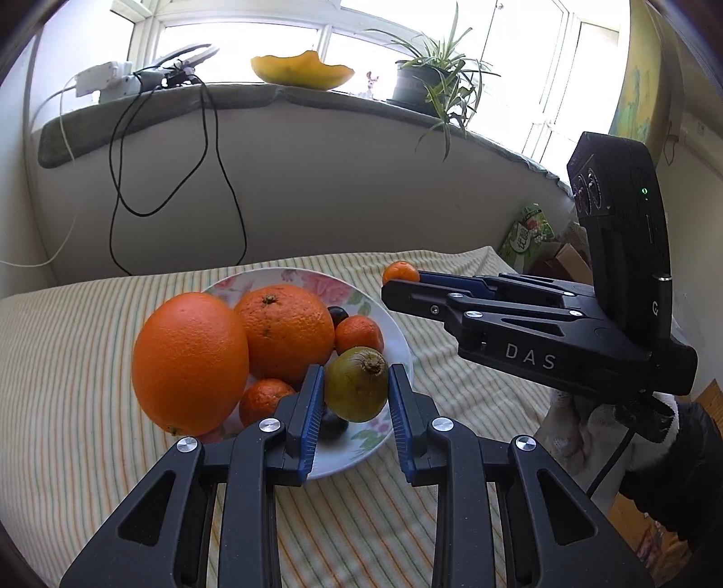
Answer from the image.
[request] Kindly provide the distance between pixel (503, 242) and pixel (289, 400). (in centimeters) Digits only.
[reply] 88.0
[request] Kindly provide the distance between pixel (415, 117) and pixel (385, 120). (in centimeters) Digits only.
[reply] 6.4
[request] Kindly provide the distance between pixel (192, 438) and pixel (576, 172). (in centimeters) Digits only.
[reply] 21.8
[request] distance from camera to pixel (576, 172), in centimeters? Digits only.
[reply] 11.0
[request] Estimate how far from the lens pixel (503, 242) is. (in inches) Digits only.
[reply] 31.0
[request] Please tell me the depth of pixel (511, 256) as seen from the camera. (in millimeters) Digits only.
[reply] 758
